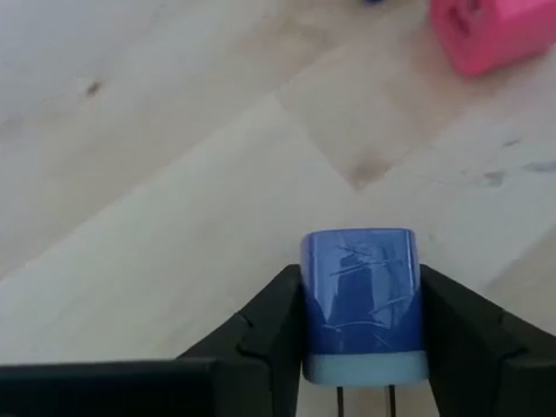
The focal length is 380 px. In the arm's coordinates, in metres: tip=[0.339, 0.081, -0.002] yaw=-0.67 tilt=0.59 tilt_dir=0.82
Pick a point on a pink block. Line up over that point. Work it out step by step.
Pink block: at (494, 33)
Going straight down, the gripper lands at: (355, 278)
Offset right in the picture: about 0.040 m
Offset up in the picture: about 0.069 m
Picture right, in the arm's axes = (cos(yaw), sin(yaw)) = (cos(-0.67), sin(-0.67)) = (0.784, -0.621)
Picture up, in the arm's axes = (-sin(yaw), cos(yaw)) = (0.621, 0.784)
Move = offset right * picture right + offset up * picture up = 0.040 * (0.784, -0.621) + 0.069 * (0.621, 0.784) = (0.074, 0.029) m
Goal = tip + move = (0.339, 0.081) + (0.074, 0.029) = (0.413, 0.110) m
Length of the move = sqrt(0.074^2 + 0.029^2) = 0.079 m
Lined up before moving (within 0.02 m)? 0.079 >= 0.02, so no
